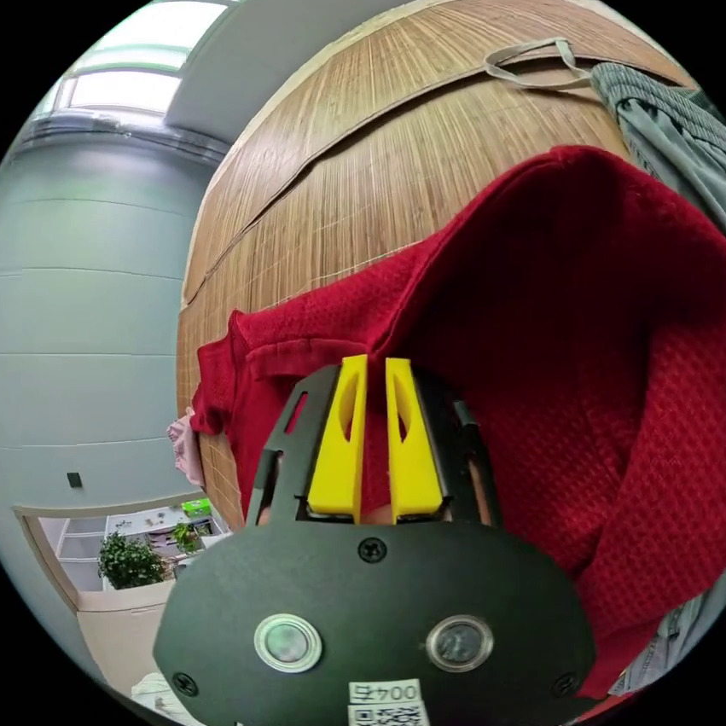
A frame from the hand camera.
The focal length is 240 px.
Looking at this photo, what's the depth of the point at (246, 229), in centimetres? 45.9 cm
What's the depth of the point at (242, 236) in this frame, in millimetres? 467 mm
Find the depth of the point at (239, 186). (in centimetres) 56.9 cm
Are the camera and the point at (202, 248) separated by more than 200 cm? no
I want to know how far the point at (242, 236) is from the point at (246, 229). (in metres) 0.018 m
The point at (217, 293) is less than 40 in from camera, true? yes
